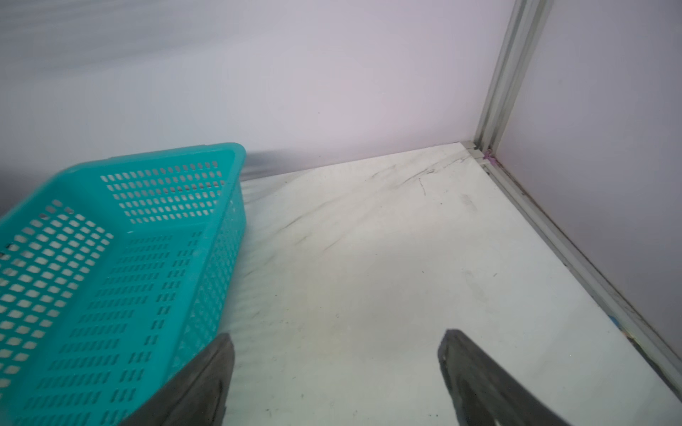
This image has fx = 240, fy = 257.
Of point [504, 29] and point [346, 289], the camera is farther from point [504, 29].
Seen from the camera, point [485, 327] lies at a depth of 23.5 cm.
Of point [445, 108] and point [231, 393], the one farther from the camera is point [445, 108].
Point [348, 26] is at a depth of 33.0 cm.
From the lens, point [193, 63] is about 33.7 cm away.
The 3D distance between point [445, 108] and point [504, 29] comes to 12.1 cm.
